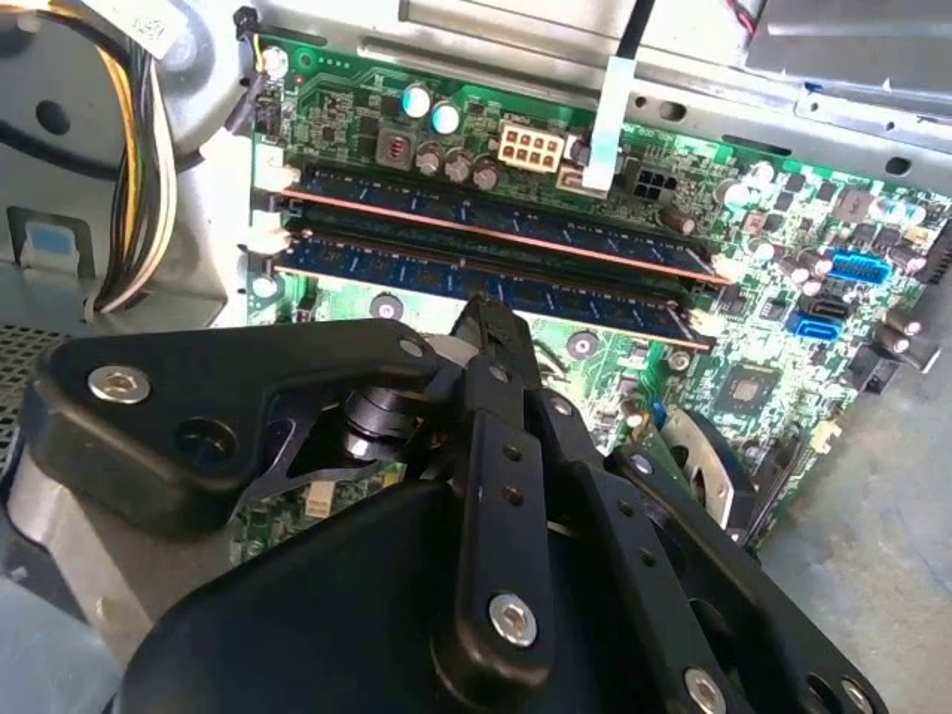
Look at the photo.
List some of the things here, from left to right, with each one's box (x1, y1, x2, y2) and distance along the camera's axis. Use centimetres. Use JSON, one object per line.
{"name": "yellow black cable bundle", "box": [0, 3, 265, 312], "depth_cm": 19.0}
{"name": "green motherboard", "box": [248, 37, 952, 521], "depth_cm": 20.4}
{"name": "blue RAM stick", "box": [274, 238, 710, 350], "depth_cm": 18.1}
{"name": "blue RAM stick", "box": [284, 168, 726, 284], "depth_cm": 17.7}

